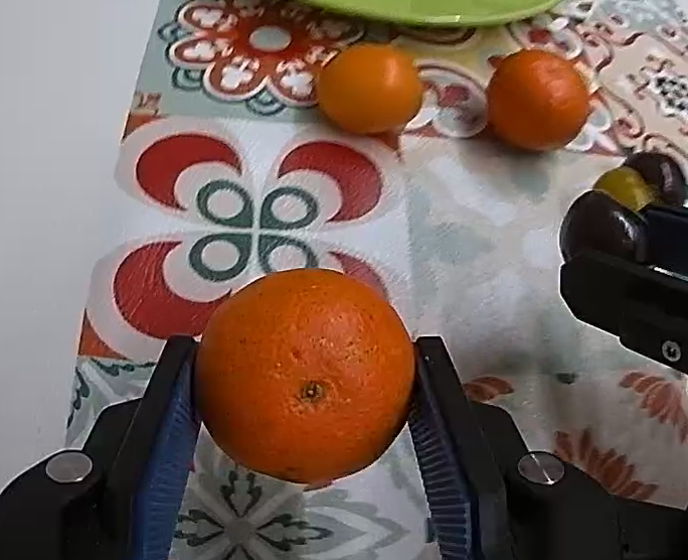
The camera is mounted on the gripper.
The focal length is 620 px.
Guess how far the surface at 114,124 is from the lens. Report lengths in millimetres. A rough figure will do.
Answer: 205
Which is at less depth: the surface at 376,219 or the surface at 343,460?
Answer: surface at 343,460
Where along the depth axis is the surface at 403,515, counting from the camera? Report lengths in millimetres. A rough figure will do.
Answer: 163
